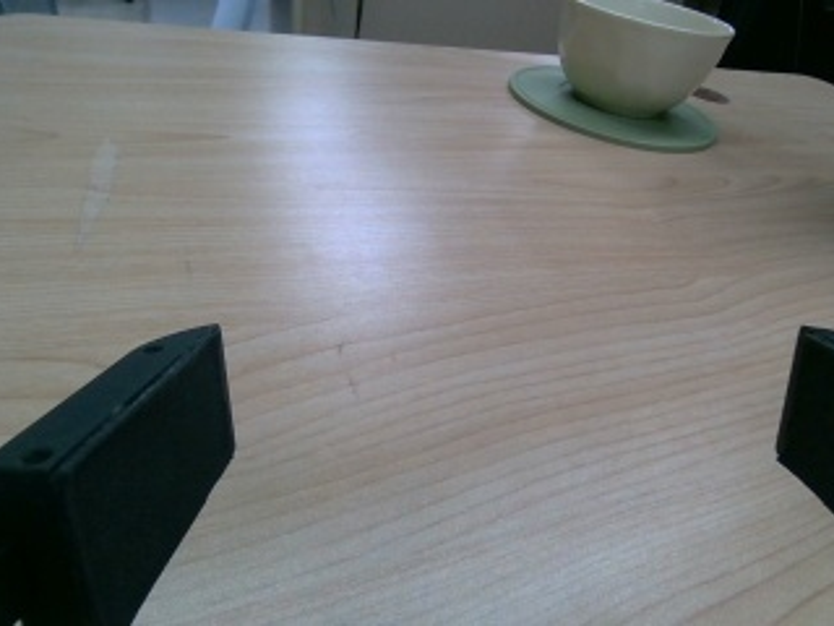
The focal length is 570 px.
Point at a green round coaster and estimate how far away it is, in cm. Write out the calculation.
Position in the image: (678, 131)
Opposite edges: (509, 83), (712, 141)
Apparent size = √((712 − 509)² + (141 − 83)²) = 211 px
Real size ≈ 15.2 cm
Depth = focal length × real size ÷ apparent size = 570 × 15.2 ÷ 211 = 41.1 cm
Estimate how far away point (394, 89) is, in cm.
37.6
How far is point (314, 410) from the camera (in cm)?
16.1
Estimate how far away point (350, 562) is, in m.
0.130
